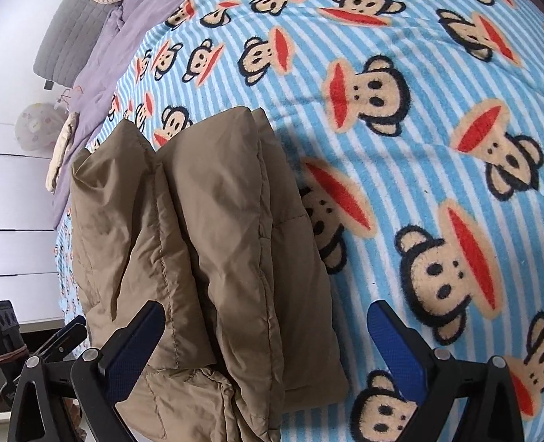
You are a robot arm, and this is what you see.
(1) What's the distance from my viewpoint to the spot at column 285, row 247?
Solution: 14.4 centimeters
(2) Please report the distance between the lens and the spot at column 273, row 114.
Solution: 20.7 centimeters
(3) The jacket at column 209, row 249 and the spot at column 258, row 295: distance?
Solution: 3.3 centimeters
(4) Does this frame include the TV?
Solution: no
